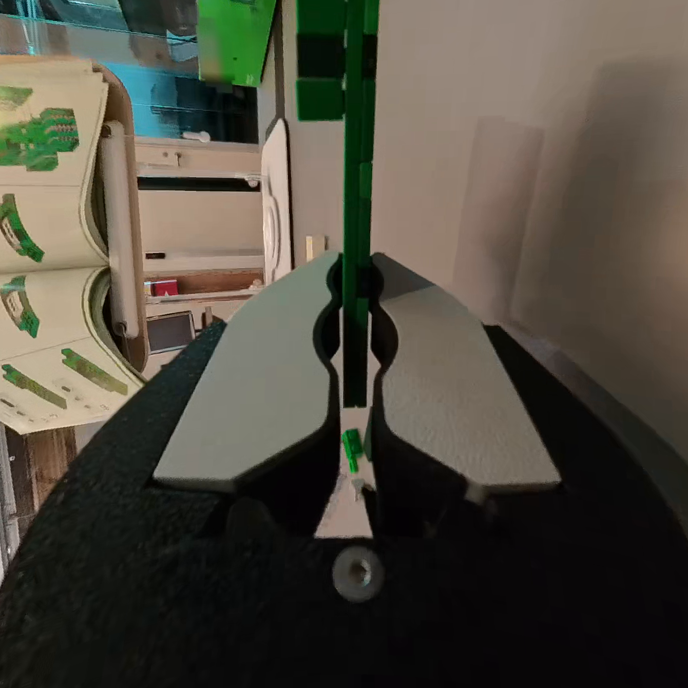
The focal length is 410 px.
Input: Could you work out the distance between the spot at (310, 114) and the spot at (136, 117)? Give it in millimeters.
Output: I get 3994 mm.
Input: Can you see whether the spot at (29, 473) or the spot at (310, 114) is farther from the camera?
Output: The spot at (29, 473) is deeper.
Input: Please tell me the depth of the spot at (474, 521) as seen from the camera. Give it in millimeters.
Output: Looks like 62 mm.
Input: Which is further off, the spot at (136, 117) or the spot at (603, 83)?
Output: Farther: the spot at (136, 117)
